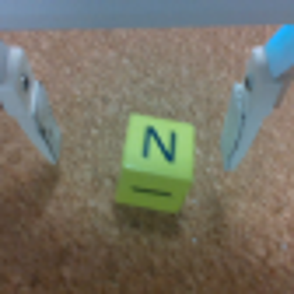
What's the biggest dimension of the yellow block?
4.7 centimetres

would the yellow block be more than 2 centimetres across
yes

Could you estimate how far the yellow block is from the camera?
16.6 centimetres

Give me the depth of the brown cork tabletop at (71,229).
18.2 centimetres

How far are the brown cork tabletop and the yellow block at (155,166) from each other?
5.5 centimetres

